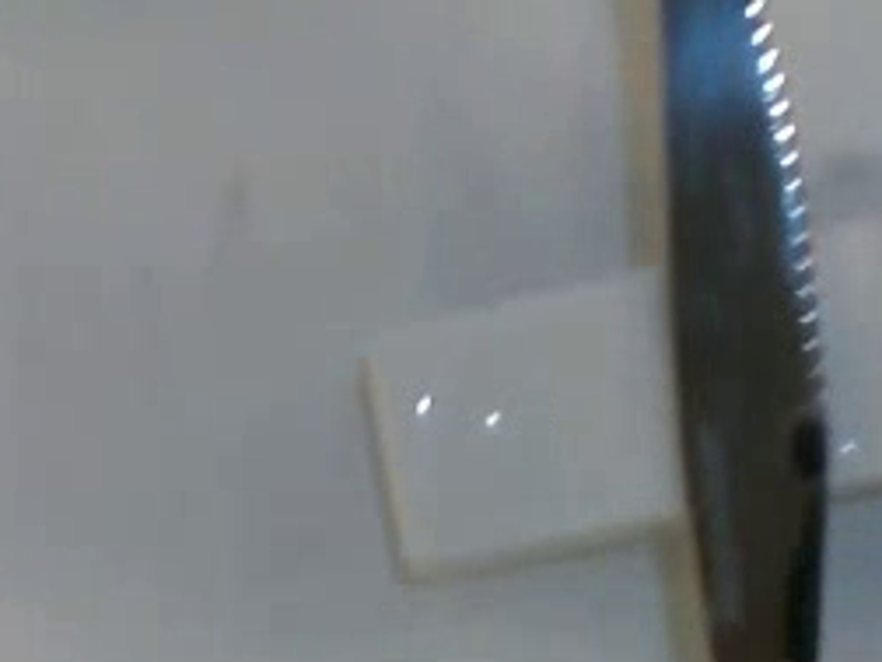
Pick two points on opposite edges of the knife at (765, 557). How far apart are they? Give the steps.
Actual size ≈ 1.5 cm
Edges: (697, 563), (819, 554)
Size in pixels = √((819 − 697)² + (563 − 554)²) = 122 px
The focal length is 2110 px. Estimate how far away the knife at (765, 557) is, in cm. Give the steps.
Depth = focal length × actual size / size in pixels = 2110 × 1.5 / 122 = 25.9 cm
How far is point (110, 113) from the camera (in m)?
0.28
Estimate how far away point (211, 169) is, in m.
0.28
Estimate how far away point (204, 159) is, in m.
0.28
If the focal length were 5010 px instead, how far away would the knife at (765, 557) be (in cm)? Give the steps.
Depth = focal length × actual size / size in pixels = 5010 × 1.5 / 122 = 61.6 cm
